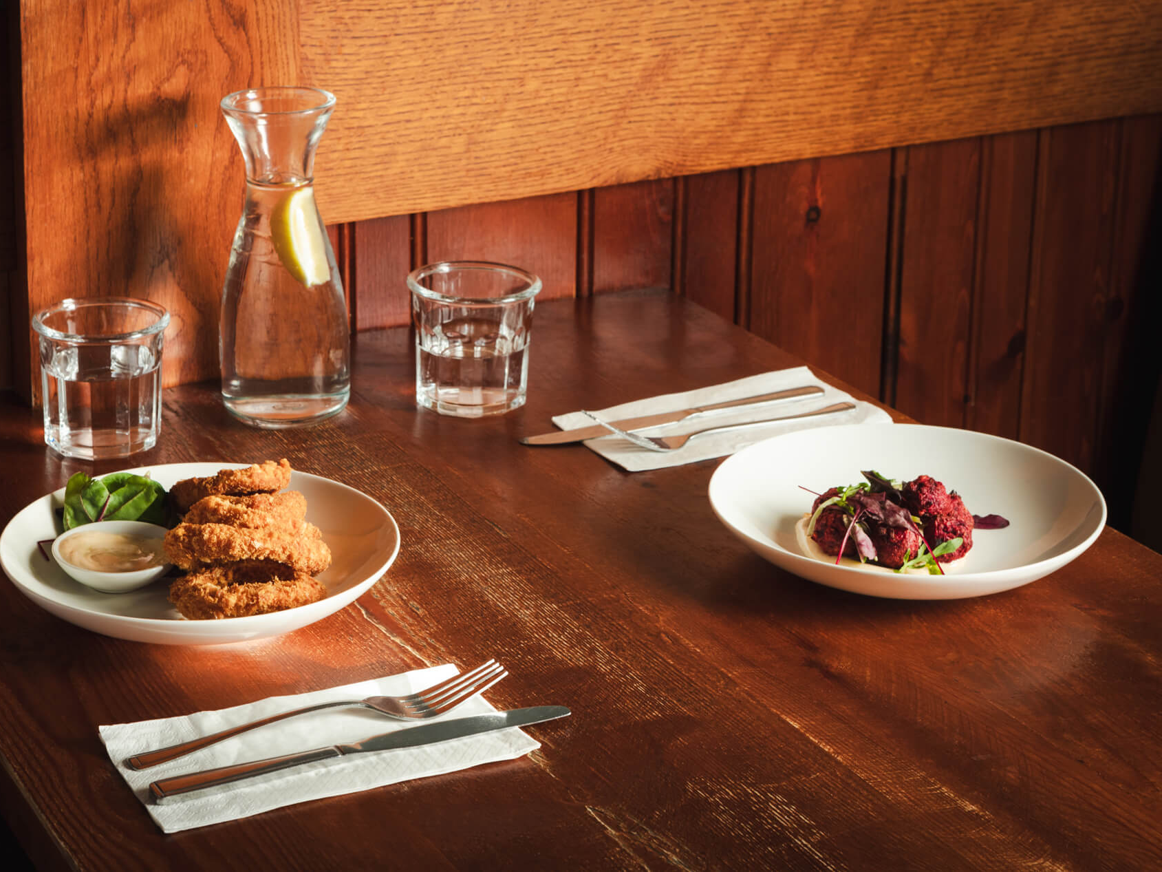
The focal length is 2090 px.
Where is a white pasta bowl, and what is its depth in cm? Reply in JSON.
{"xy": [909, 455], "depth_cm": 126.4}
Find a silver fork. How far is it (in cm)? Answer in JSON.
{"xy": [382, 705], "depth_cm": 99.9}
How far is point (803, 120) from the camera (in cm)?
168.3
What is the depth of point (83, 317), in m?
1.32
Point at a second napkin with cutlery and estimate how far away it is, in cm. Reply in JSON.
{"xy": [302, 739], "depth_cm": 98.3}
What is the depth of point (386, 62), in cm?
145.8
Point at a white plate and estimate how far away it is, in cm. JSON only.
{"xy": [152, 608], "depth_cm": 107.8}
